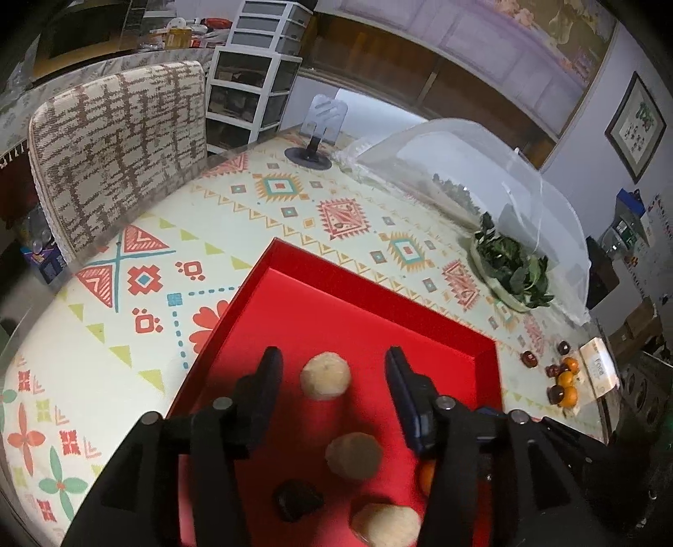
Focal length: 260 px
Prompt: Making a collage where they overlap and the real depth order is kept, which of the dark fruit at x=297, y=499 or the round tan fruit at x=325, y=375 goes in front?
Response: the dark fruit

Prompt: Would a student be correct in claiming the camera is closer to the round tan fruit at x=325, y=375 than to the dark fruit at x=297, y=499?
Response: no

